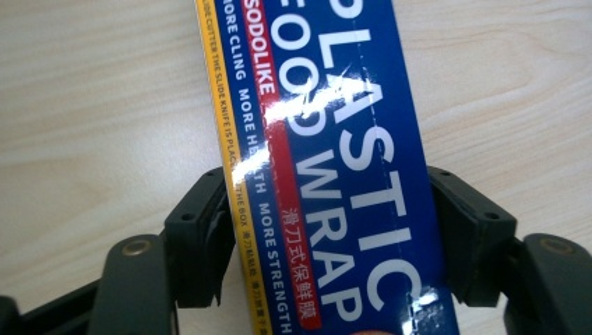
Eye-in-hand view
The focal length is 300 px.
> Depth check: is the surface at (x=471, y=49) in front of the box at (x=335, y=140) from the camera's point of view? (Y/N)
N
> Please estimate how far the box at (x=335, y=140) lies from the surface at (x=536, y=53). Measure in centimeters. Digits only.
13.1
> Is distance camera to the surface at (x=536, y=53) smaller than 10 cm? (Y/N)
N
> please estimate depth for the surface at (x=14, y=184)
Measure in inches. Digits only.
4.7
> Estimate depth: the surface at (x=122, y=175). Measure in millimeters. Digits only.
123
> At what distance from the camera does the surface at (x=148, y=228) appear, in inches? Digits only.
4.8
